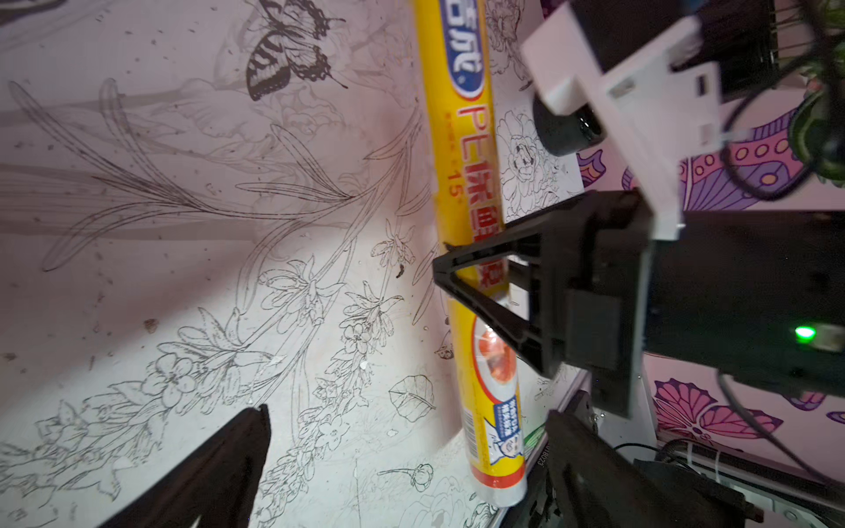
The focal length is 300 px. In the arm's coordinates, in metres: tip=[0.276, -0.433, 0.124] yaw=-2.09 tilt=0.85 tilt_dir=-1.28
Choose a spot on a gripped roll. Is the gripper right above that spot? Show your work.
Gripped roll: pixel (472, 184)
Spot straight below the gripper: (302, 365)
Error right in the picture ≈ 0.056 m
Error up in the picture ≈ 0.092 m
Picture right, in the arm's axes = (cos(yaw), sin(yaw)) = (cos(-2.09), sin(-2.09)) = (-0.496, -0.868)
Picture up, in the arm's axes = (-sin(yaw), cos(yaw)) = (0.868, -0.496)
Move = error right * picture right + error up * picture up = 0.056 * (-0.496, -0.868) + 0.092 * (0.868, -0.496) = (0.052, -0.094) m
New position = tip + move = (0.276, -0.433) + (0.052, -0.094) = (0.328, -0.527) m
Distance to move = sqrt(0.052^2 + (-0.094)^2) = 0.107 m
Lined up (within 0.02 m)? 0.107 >= 0.02, so no
